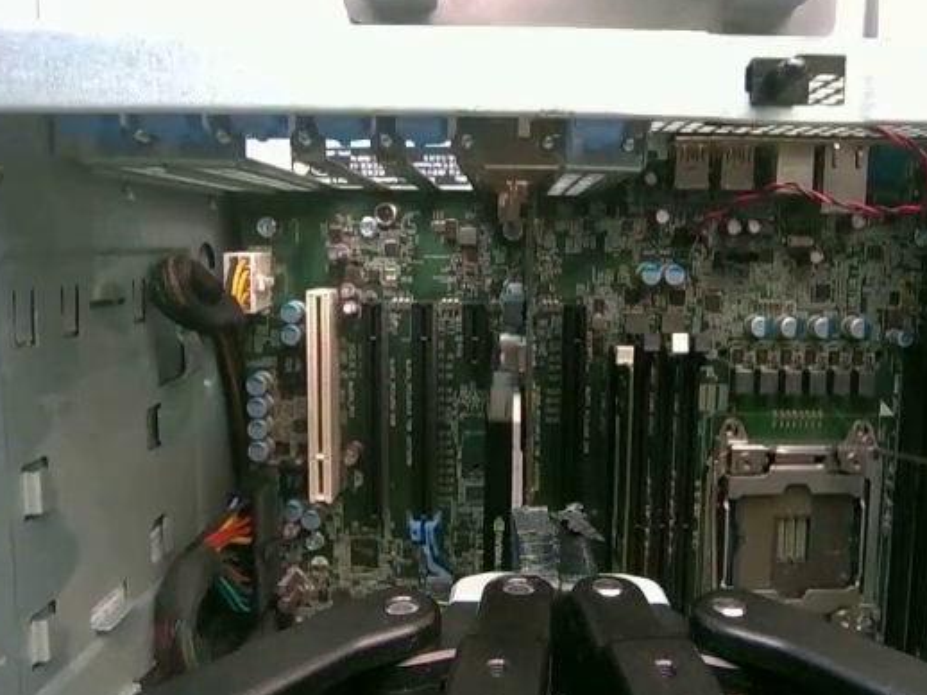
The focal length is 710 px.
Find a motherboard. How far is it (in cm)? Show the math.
Pixel: (645, 371)
Endpoints: (250, 371), (903, 389)
Size in the image = √((903 − 250)² + (389 − 371)²) = 653 px
True size ≈ 27.4 cm
Distance = focal length × true size / size in the image = 710 × 27.4 / 653 = 29.8 cm
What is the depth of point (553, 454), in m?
0.294
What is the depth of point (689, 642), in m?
0.090
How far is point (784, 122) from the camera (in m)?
0.140
